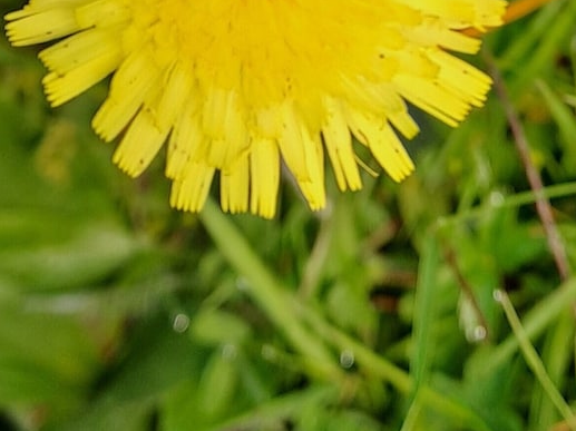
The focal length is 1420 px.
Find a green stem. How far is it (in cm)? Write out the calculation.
Location: (267, 293)
Edge pixels: (206, 205), (334, 379)
Size in the image = √((334 - 206)² + (379 - 205)²) = 216 px
Physical size ≈ 1.6 cm
Distance = focal length × physical size / size in the image = 1420 × 1.6 / 216 = 10.5 cm
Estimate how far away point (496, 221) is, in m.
0.108
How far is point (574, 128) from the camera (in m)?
0.109
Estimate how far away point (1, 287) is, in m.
0.109
